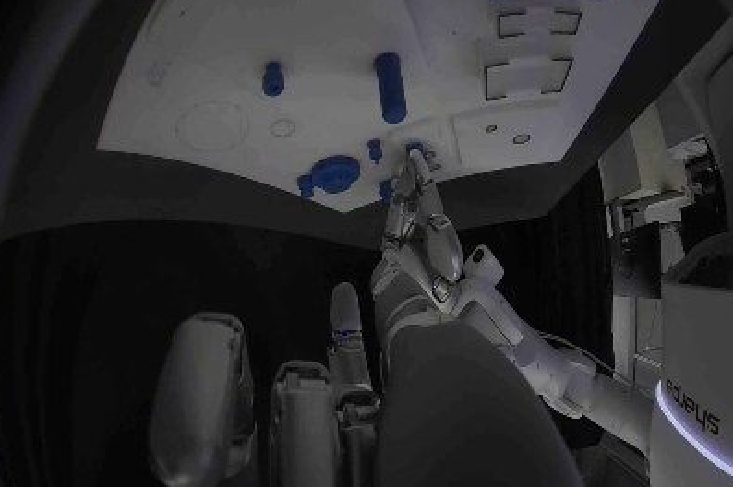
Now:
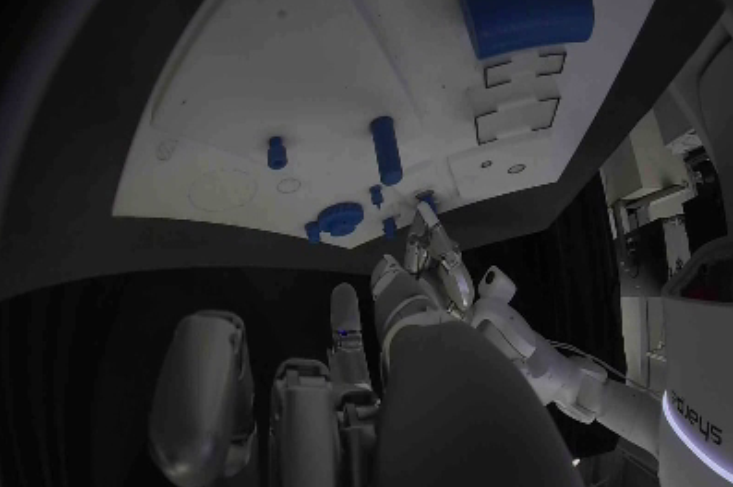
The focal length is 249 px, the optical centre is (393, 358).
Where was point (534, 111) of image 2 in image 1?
[545, 72]
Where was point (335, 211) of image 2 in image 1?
[330, 164]
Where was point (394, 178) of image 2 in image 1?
[396, 116]
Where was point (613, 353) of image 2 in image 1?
[603, 349]
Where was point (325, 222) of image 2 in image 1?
[319, 176]
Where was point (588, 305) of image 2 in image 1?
[579, 299]
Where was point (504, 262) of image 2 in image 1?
[497, 247]
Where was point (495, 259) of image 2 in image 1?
[487, 239]
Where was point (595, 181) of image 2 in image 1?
[595, 173]
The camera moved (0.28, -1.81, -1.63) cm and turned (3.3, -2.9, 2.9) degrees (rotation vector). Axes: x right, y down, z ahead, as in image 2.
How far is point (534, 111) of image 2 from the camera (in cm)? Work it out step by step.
Same point in image 1: (545, 72)
Lens distortion: too large to triangulate
Estimated depth ~ 13.7 cm
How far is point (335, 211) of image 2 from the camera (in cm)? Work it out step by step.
Same point in image 1: (330, 164)
Lens distortion: too large to triangulate
Estimated depth ~ 28.0 cm
